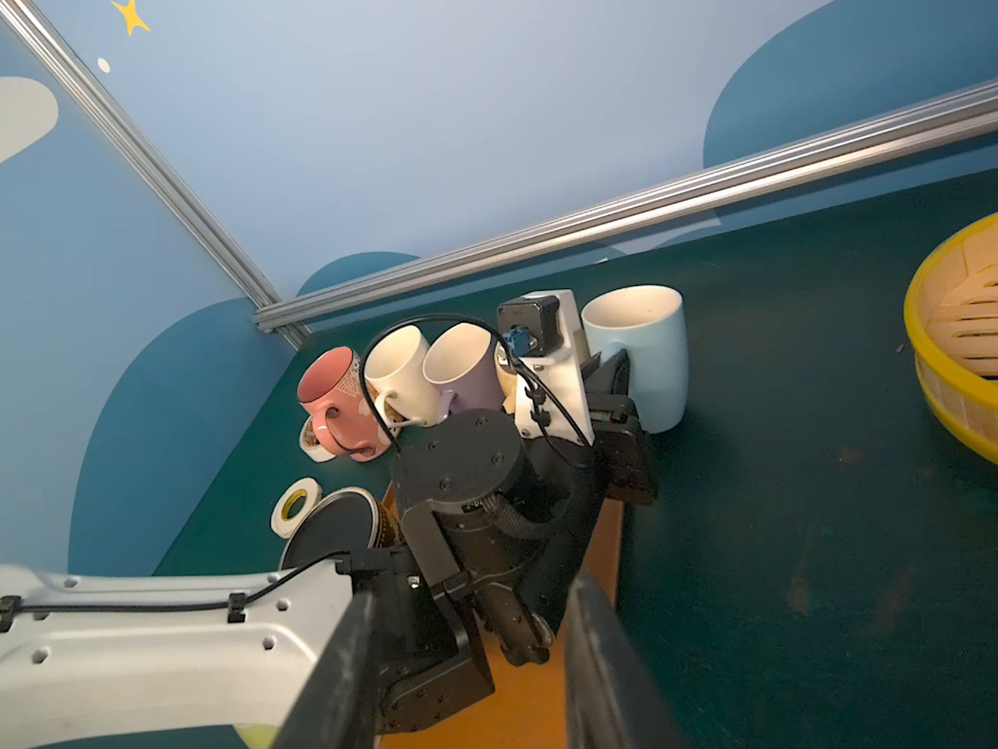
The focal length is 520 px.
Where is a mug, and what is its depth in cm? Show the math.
Position in the image: (329, 393)
Edge pixels: (319, 357), (358, 460)
Apparent span = √((358 − 319)² + (460 − 357)²) = 110 px
Real span ≈ 13.1 cm
Depth = focal length × real span / apparent span = 520 × 13.1 / 110 = 61.9 cm
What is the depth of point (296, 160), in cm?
76.3
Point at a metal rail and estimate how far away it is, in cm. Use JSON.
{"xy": [646, 211], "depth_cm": 60.3}
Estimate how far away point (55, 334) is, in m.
0.733
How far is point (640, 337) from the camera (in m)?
0.415
